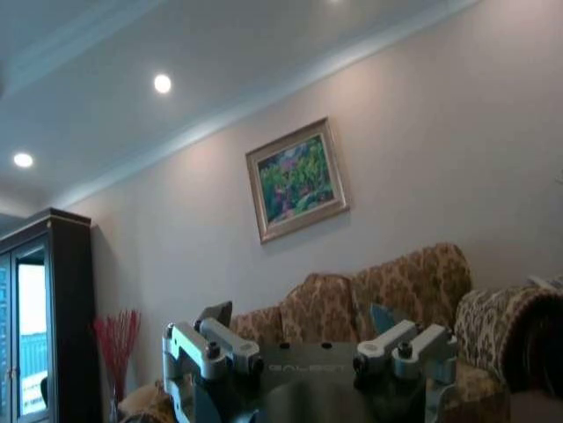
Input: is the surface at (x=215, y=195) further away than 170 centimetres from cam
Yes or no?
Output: Yes
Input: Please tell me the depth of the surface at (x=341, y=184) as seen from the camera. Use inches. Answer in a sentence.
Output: The estimated depth of the surface at (x=341, y=184) from the camera is 94.5 inches.
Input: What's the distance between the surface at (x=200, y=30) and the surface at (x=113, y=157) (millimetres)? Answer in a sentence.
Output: In the real scene, the surface at (x=200, y=30) and the surface at (x=113, y=157) are separated by 1578 millimetres, point to point.
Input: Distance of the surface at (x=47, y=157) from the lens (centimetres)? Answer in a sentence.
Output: The surface at (x=47, y=157) has a depth from the camera of 278.4 centimetres.
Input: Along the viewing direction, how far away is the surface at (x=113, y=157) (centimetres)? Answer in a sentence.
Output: Measured from the camera, the surface at (x=113, y=157) is 300.6 centimetres away.
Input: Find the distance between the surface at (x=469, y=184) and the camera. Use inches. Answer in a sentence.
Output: The surface at (x=469, y=184) has a depth from the camera of 85.1 inches.
